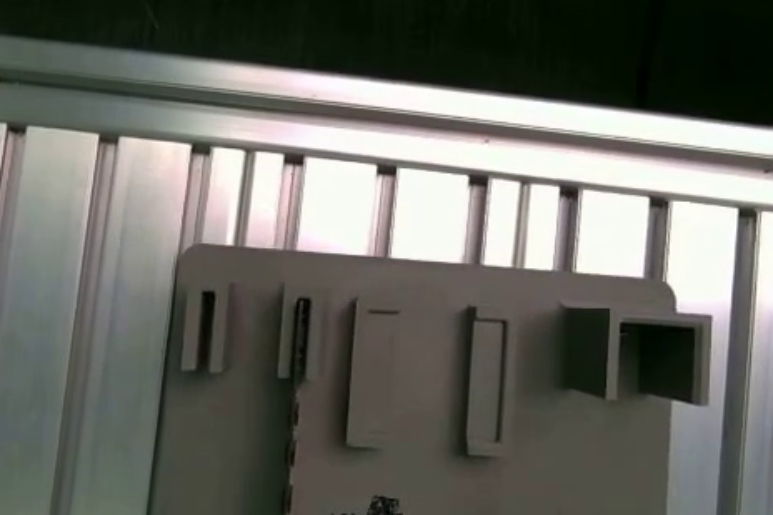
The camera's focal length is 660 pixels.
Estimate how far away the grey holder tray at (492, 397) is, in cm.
27.2
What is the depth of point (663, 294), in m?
0.28
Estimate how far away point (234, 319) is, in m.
0.27
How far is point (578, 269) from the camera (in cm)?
28.1
